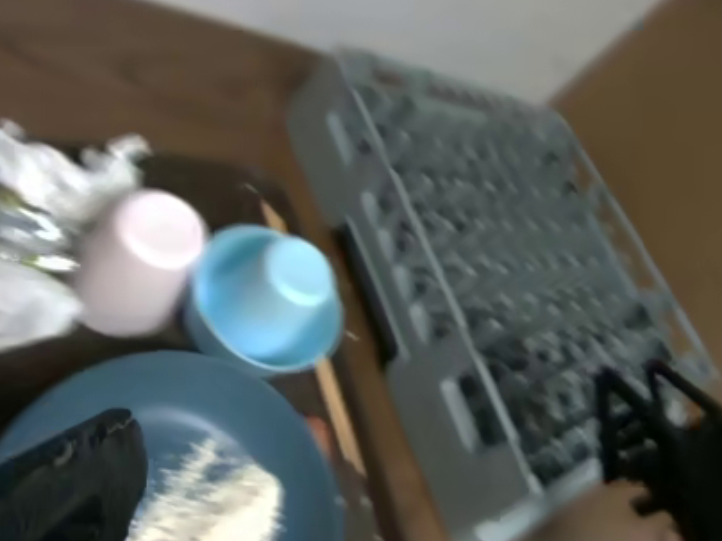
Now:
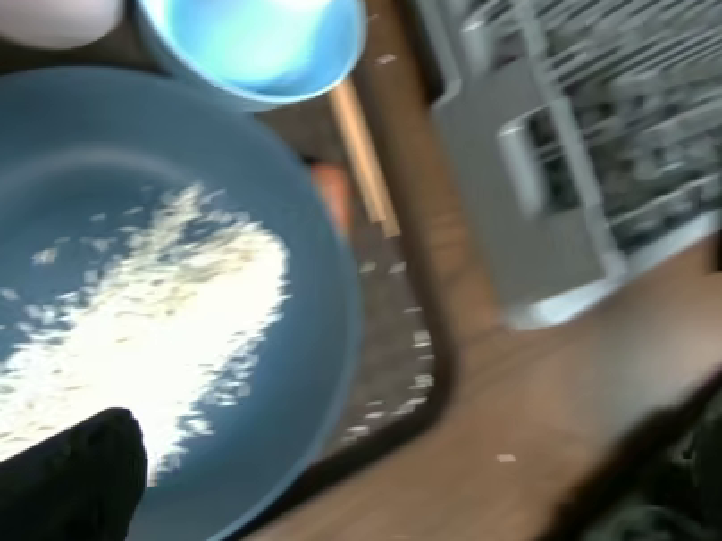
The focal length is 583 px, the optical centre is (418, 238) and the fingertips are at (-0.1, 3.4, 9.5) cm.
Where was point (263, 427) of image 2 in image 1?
out of view
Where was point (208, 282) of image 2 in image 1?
[222, 514]
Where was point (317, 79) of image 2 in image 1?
[310, 351]
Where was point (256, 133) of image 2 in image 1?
[266, 391]
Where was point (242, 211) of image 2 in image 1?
[247, 455]
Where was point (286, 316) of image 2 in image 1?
out of view
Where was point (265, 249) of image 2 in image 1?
[264, 485]
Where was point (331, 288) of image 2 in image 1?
[318, 516]
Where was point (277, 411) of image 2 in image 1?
out of view
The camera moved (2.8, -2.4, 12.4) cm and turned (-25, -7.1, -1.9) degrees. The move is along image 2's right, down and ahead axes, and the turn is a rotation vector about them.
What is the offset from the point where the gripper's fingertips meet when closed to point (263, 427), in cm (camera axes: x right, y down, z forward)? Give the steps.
In image 1: out of view, so can't triangulate
Depth ≈ 28.2 cm
Right of the camera = (x − centre x) × depth ÷ focal length = (263 − 418) × 28.2 ÷ 583 = -7.5 cm
Down from the camera = (y − centre y) × depth ÷ focal length = (427 − 238) × 28.2 ÷ 583 = 9.1 cm
From the fingertips = (right, down, depth) − fingertips = (-7.5, 9.1, 28.2) − (-0.1, 3.4, 9.5) = (-7.4, 5.7, 18.7) cm
Between the fingers? no
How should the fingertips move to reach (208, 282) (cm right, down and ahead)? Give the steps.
In image 1: (222, 514)
Lens distortion: small
With the camera's turn undone = (222, 514) rotated by (25, 7.1, 1.9) degrees = (311, 233)
Shift in x = 311 − 208 = 103 px
Pixels from centre = 311 − 418 = -107 px
Depth = (focal length × move right − pixels from centre × move ahead) ÷ shift = (583 × 2.8 − (-107) × 12.4) ÷ 103 = (1632.4 − (-1326.8)) ÷ 103 = 2959.2 ÷ 103 = 28.7 cm
Right of the camera = (x − centre x) × depth ÷ focal length = (208 − 418) × 28.7 ÷ 583 = -10.3 cm
Down from the camera = (y − centre y) × depth ÷ focal length = (282 − 238) × 28.7 ÷ 583 = 2.2 cm
From the fingertips = (right, down, depth) − fingertips = (-10.3, 2.2, 28.7) − (-0.1, 3.4, 9.5) = (-10.2, -1.2, 19.2) cm
Between the fingers? no
